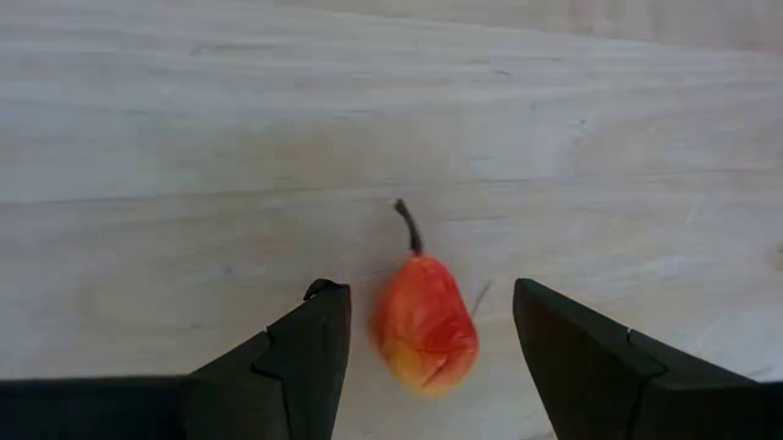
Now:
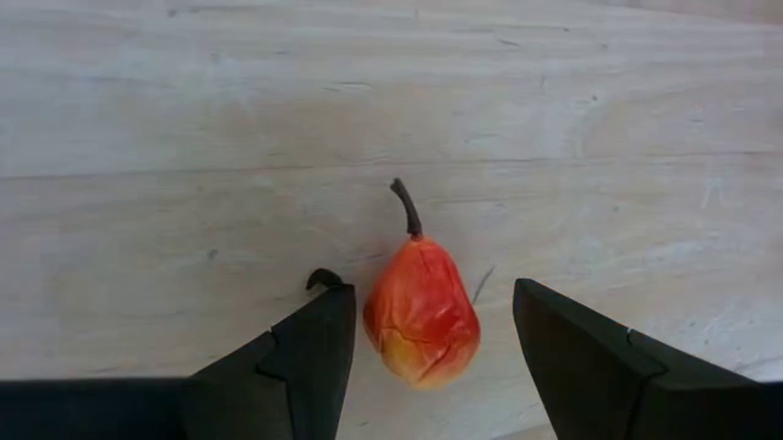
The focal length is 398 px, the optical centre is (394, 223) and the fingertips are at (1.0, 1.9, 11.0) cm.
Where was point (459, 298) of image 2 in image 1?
[459, 310]
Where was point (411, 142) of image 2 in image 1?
[413, 165]
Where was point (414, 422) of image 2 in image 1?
[418, 428]
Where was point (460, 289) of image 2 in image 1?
[459, 301]
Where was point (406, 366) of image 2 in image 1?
[410, 373]
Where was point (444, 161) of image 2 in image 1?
[444, 182]
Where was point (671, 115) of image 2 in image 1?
[656, 137]
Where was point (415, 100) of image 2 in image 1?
[416, 127]
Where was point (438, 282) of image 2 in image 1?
[439, 296]
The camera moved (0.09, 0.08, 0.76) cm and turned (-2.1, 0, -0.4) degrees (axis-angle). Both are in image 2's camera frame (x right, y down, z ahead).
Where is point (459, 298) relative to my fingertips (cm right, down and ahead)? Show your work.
In image 1: (459, 310)
Lens distortion: small
With the camera's turn undone = (459, 310) rotated by (2.1, 0, 0.4) degrees = (458, 295)
Parallax in y = 295 - 298 = -3 px, too small to triangulate
Estimated depth ≈ 9.7 cm
Right of the camera = (x - centre x) · depth / focal length = (459 - 394) · 9.7 / 398 = 1.6 cm
Down from the camera = (y - centre y) · depth / focal length = (298 - 223) · 9.7 / 398 = 1.8 cm
From the fingertips = (right, down, depth) - fingertips = (1.6, 1.8, 9.7) - (1.0, 1.9, 11.0) = (0.6, -0.1, -1.3) cm
Between the fingers? yes
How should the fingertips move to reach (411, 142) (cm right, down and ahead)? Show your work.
In image 1: (413, 165)
Lens distortion: small
With the camera's turn undone = (413, 165) rotated by (2.1, 0, 0.4) degrees = (414, 150)
Parallax in y = 150 - 142 = 8 px, too small to triangulate
Estimated depth ≈ 10.6 cm
Right of the camera = (x - centre x) · depth / focal length = (411 - 394) · 10.6 / 398 = 0.5 cm
Down from the camera = (y - centre y) · depth / focal length = (142 - 223) · 10.6 / 398 = -2.2 cm
From the fingertips = (right, down, depth) - fingertips = (0.5, -2.2, 10.6) - (1.0, 1.9, 11.0) = (-0.5, -4.1, -0.4) cm
Between the fingers? no
